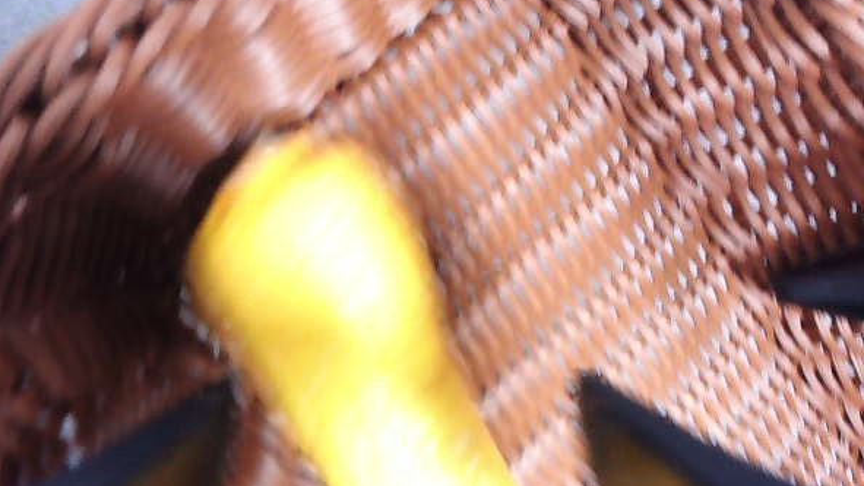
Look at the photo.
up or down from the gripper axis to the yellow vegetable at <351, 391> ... down
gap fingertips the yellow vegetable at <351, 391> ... 3.2in
